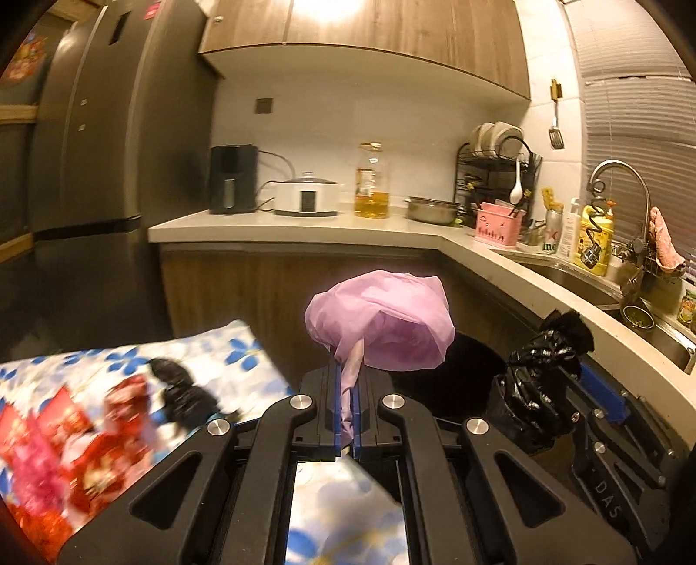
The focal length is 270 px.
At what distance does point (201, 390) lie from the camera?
28.2cm

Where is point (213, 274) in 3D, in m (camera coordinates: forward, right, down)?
(0.813, -0.438, -0.033)

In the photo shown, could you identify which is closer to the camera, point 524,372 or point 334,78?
point 524,372

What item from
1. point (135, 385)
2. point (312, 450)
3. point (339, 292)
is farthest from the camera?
point (135, 385)

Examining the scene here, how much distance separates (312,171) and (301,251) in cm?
61.3

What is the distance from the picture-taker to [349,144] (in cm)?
121.1

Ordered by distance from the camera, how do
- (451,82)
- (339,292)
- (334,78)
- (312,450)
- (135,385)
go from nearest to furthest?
(312,450)
(339,292)
(135,385)
(451,82)
(334,78)

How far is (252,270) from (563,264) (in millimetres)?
1090

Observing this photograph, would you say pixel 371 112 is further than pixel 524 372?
Yes

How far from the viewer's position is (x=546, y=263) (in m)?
0.75

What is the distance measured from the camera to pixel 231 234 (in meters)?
0.76

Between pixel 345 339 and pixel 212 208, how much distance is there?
1.12m

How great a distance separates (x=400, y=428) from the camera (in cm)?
7.0

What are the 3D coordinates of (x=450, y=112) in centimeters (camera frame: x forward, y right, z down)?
(117.7, 57.2, -94.3)

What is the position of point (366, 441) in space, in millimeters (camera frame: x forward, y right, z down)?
(66, 6, 44)

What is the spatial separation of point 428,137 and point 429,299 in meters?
1.41

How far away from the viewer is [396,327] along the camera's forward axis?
111 millimetres

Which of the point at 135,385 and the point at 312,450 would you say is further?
the point at 135,385

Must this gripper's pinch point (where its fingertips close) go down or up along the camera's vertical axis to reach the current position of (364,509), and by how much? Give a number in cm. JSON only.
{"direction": "down", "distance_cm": 19.2}

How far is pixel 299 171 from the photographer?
1227 millimetres

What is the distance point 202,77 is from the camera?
0.81 meters

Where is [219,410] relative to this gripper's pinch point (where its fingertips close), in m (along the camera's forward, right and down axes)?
(0.162, -0.164, 0.128)

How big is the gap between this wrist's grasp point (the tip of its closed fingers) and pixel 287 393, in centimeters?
28.5

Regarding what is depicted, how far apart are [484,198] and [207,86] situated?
4.791 feet

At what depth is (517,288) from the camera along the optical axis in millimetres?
456

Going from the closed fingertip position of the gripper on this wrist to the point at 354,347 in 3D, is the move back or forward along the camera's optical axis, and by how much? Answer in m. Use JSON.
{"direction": "back", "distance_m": 0.029}

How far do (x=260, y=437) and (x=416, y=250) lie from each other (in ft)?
2.80
